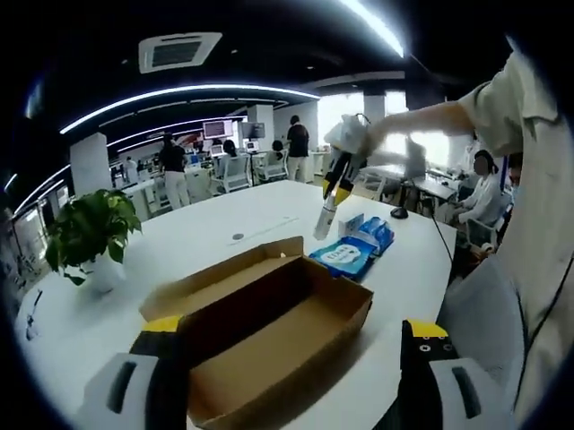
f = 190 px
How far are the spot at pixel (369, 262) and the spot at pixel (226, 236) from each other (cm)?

approx. 46.4 centimetres

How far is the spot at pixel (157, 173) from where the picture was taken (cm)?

approx. 215.9 centimetres

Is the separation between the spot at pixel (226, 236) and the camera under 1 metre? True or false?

true

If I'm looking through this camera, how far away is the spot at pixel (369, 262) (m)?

approx. 0.464 metres

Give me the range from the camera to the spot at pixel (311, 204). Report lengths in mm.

approx. 863 millimetres

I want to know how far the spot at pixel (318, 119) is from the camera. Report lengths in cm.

approx. 463.2 centimetres

